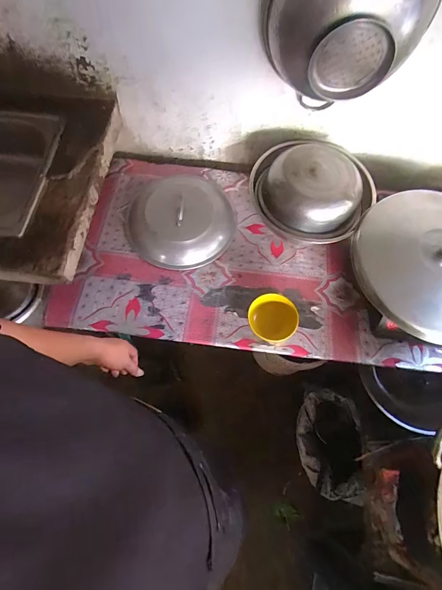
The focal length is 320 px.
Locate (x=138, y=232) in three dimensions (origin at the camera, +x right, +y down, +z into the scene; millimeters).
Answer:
(-225, -170, 879)

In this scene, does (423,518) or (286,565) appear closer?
(423,518)

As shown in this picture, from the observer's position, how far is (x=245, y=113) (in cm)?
85.8

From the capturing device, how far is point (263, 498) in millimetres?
1283

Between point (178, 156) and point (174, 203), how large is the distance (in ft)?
0.701

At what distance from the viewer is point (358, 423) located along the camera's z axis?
3.943 feet

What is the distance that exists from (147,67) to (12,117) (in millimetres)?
393

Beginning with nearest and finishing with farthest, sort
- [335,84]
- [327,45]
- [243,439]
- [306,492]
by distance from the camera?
[327,45] < [335,84] < [306,492] < [243,439]

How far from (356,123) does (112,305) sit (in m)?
0.781

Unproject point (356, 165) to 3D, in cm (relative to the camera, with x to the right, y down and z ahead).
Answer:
(35.3, -33.8, 84.5)

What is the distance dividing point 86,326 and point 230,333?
1.123 ft

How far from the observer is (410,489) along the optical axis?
0.838m

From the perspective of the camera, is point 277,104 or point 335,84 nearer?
point 335,84

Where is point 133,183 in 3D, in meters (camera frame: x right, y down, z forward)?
(-0.262, -0.333, 0.963)

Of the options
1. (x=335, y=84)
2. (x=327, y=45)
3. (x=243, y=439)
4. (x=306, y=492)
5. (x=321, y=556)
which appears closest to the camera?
(x=327, y=45)

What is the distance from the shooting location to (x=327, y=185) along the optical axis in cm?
74.8

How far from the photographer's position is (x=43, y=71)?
79.6 centimetres

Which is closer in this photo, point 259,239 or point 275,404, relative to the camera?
point 259,239

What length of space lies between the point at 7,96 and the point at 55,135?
5.96 inches

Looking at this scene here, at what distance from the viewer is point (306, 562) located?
112.8 centimetres

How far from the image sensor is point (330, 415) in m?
1.239

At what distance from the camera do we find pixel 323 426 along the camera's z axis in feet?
4.086

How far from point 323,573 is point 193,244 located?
1.173 meters
